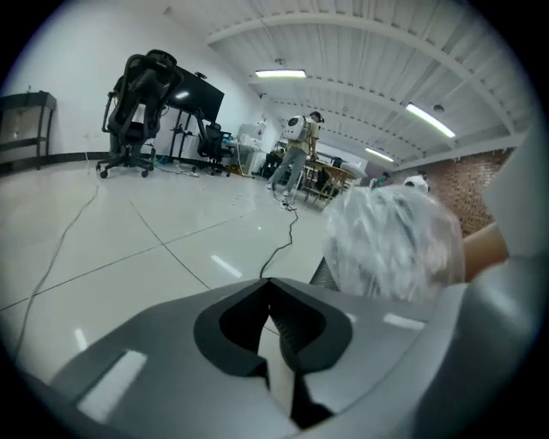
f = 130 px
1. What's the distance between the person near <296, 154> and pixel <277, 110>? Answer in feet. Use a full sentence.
The vector from the person near <296, 154> to pixel <277, 110> has a length of 13.1 feet.
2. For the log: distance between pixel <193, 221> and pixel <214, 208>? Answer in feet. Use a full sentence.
The real-world distance between pixel <193, 221> and pixel <214, 208> is approximately 0.8 feet.
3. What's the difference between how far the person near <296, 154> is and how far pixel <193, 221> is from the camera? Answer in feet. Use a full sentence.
The camera's distance to the person near <296, 154> is greater than its distance to pixel <193, 221> by 5.0 feet.
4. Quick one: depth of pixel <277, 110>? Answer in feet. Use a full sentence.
Along the camera's viewing axis, pixel <277, 110> is 14.3 feet out.
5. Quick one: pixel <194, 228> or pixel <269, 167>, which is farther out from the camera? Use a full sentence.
Of the pair pixel <269, 167> and pixel <194, 228>, the one farther out is pixel <269, 167>.
